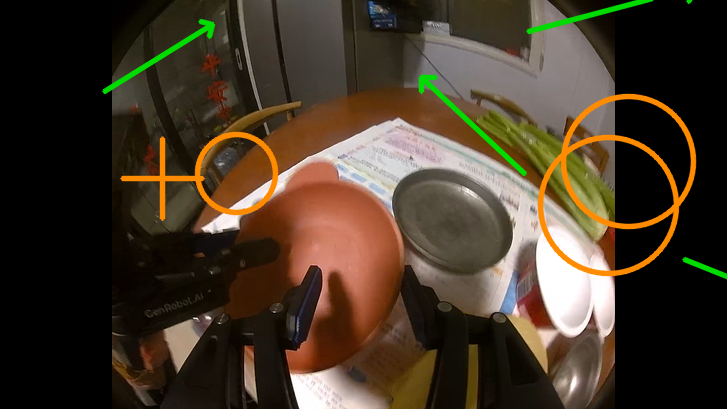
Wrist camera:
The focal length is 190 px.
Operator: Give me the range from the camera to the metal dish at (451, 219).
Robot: 0.197 metres.
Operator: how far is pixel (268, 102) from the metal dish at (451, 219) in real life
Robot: 1.519 metres.
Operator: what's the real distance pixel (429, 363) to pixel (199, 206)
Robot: 1.820 metres.
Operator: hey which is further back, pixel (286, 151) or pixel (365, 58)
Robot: Pixel (365, 58).
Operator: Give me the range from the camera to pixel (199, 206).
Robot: 1.209 metres.
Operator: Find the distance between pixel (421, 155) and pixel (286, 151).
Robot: 0.225 metres.
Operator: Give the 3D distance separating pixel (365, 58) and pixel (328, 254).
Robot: 1.031 metres.
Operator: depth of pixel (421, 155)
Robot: 0.276 metres.
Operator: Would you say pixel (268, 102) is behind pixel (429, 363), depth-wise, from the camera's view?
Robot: Yes.
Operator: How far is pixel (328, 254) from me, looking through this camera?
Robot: 0.142 metres.
